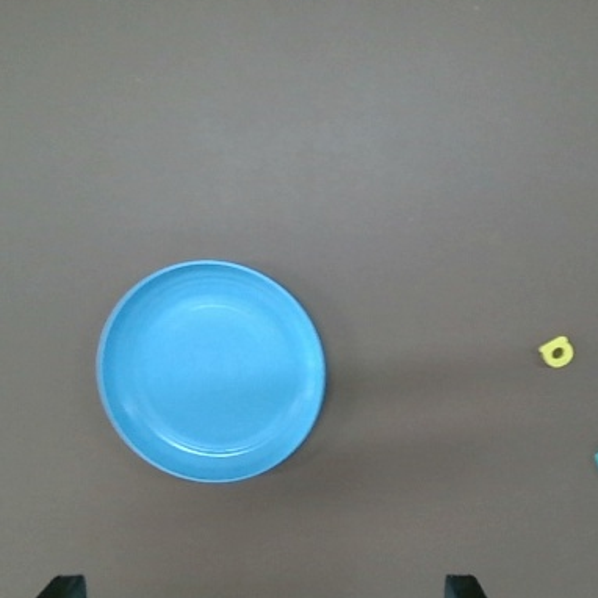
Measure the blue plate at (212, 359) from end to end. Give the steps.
Physical size ≈ 19.8 cm
Edges: (97, 371), (324, 371)
Size in the image = 324 - 97 = 227 px
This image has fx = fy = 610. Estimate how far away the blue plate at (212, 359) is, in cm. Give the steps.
Distance = focal length × physical size / size in the image = 610 × 19.8 / 227 = 53.2 cm
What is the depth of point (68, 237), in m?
0.53
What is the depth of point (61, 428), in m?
0.56
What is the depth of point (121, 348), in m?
0.54
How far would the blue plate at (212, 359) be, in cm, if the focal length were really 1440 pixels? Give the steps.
Distance = focal length × physical size / size in the image = 1440 × 19.8 / 227 = 125.6 cm
